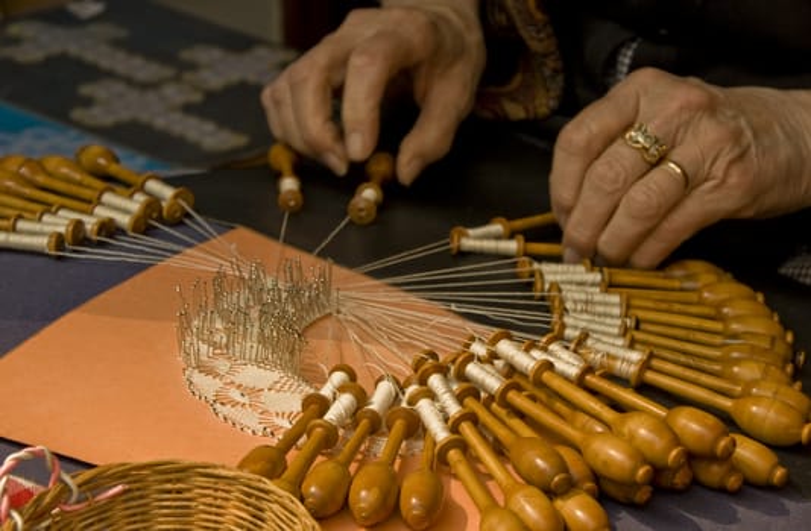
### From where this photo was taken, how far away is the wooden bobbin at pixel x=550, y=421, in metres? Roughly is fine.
0.69 m.

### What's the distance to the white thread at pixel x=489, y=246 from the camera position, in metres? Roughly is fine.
0.85 m.

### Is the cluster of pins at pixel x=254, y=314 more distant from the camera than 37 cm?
Yes.

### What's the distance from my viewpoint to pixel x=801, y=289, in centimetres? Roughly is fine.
83 cm.

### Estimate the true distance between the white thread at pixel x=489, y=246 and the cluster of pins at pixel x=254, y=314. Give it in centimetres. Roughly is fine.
14 cm.

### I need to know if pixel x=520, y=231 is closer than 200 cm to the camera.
Yes.

